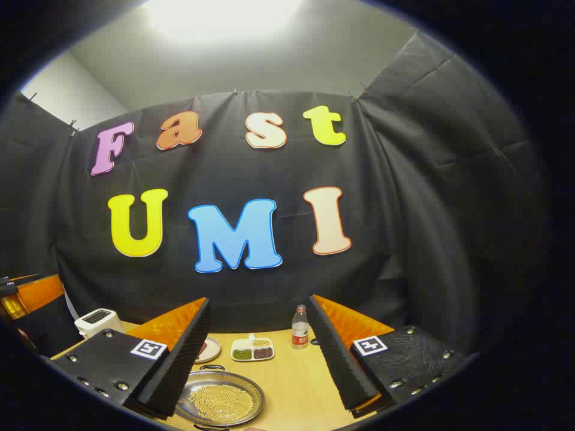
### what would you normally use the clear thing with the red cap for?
holding a drink

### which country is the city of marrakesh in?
morocco

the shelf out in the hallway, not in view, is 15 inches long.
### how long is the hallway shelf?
the hallway shelf is 15 inches long.

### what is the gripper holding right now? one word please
nothing

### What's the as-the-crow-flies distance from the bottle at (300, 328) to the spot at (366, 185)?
approx. 71.9 cm

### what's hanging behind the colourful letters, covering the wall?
a black cloth

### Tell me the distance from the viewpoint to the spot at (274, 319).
approx. 70.1 cm

